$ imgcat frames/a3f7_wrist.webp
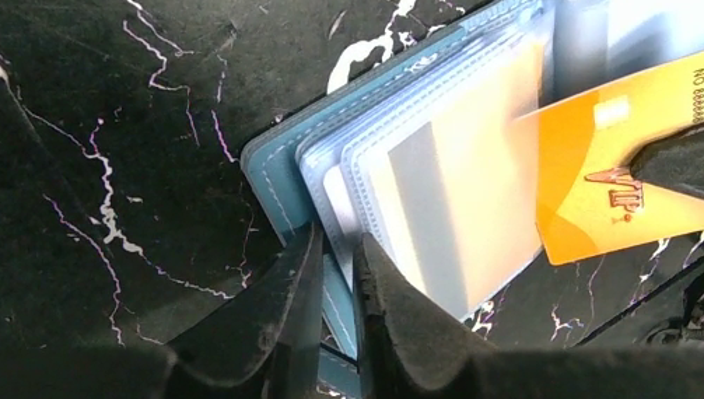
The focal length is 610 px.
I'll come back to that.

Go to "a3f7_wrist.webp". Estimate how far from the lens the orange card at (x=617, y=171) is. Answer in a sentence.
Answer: From where the picture was taken, the orange card at (x=617, y=171) is about 17.4 cm away.
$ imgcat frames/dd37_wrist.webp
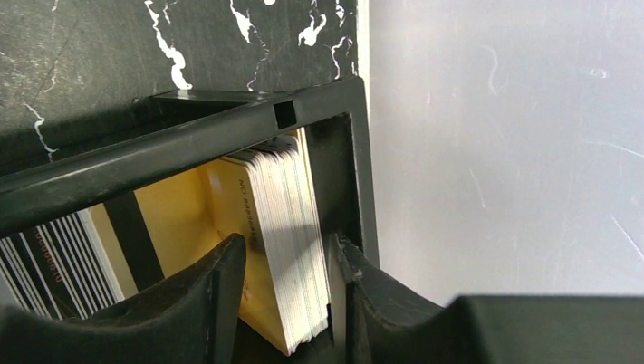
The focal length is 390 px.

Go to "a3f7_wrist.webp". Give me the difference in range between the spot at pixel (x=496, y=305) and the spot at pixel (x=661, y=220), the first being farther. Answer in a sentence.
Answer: Subtracting the depth of the spot at pixel (x=661, y=220) from that of the spot at pixel (x=496, y=305) gives 4.1 cm.
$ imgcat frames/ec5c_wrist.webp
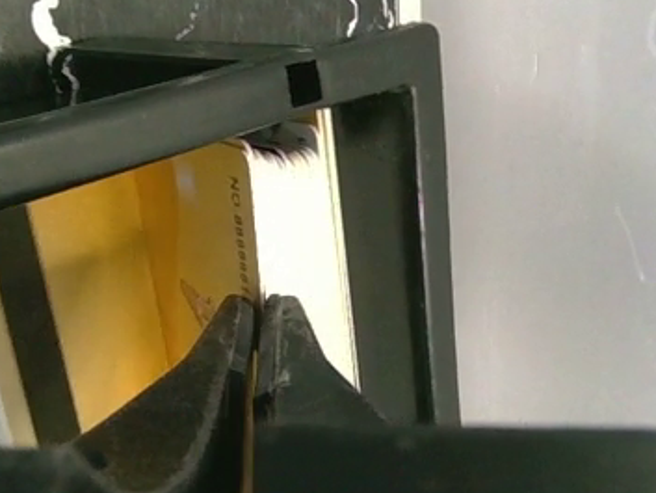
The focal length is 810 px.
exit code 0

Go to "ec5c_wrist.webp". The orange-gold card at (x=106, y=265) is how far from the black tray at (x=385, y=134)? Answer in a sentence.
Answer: The orange-gold card at (x=106, y=265) lies at a distance from the black tray at (x=385, y=134) of about 7.6 cm.
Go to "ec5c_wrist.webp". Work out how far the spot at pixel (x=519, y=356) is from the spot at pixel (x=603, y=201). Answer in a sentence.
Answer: The actual distance between the spot at pixel (x=519, y=356) and the spot at pixel (x=603, y=201) is close to 7.5 cm.
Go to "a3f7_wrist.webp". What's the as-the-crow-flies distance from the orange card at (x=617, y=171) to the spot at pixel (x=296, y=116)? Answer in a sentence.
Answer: The distance separating the orange card at (x=617, y=171) and the spot at pixel (x=296, y=116) is roughly 10.0 cm.
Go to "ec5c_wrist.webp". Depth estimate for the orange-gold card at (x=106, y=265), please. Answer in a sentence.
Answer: The depth of the orange-gold card at (x=106, y=265) is 18.6 cm.
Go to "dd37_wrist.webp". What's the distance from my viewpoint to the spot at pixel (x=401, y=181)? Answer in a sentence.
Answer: The range from the camera to the spot at pixel (x=401, y=181) is 29.7 cm.
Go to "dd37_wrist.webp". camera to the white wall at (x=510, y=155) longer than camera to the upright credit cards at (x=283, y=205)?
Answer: Yep.
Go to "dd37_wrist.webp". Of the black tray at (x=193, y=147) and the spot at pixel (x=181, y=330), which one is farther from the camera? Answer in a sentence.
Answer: Of the spot at pixel (x=181, y=330) and the black tray at (x=193, y=147), the more distant from the viewpoint is the black tray at (x=193, y=147).
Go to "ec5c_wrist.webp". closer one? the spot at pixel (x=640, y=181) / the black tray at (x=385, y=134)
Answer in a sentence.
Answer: Comparing the spot at pixel (x=640, y=181) and the black tray at (x=385, y=134), the smaller distance from the camera belongs to the black tray at (x=385, y=134).
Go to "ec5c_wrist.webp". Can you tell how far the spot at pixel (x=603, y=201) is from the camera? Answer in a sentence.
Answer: The estimated depth of the spot at pixel (x=603, y=201) from the camera is 26.7 cm.
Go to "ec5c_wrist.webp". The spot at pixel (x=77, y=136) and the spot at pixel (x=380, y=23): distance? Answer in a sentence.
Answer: From the spot at pixel (x=77, y=136) to the spot at pixel (x=380, y=23) it is 15.7 cm.
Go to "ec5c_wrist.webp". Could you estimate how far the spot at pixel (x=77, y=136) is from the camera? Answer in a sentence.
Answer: From where the picture was taken, the spot at pixel (x=77, y=136) is about 11.0 cm away.
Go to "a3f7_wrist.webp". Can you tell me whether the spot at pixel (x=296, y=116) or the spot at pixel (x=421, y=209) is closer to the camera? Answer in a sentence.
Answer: Of the spot at pixel (x=296, y=116) and the spot at pixel (x=421, y=209), nearest the camera position is the spot at pixel (x=296, y=116).
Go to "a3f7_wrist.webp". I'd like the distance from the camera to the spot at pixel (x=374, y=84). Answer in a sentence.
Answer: The distance from the camera to the spot at pixel (x=374, y=84) is 13.1 cm.
